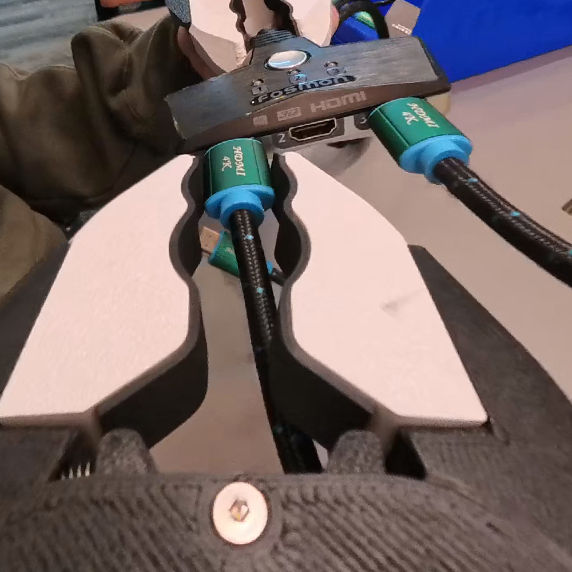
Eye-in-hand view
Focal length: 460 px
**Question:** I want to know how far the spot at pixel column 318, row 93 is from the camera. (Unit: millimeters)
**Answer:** That's 137 mm.

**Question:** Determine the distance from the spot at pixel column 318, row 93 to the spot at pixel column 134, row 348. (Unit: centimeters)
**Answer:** 10.0 cm or so.

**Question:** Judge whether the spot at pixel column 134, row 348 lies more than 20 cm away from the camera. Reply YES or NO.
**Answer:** NO

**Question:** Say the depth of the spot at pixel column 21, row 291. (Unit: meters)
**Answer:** About 0.080 m.

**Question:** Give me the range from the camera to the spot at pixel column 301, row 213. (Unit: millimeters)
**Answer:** It's about 102 mm away.

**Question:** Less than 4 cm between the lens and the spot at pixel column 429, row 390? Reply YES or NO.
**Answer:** NO

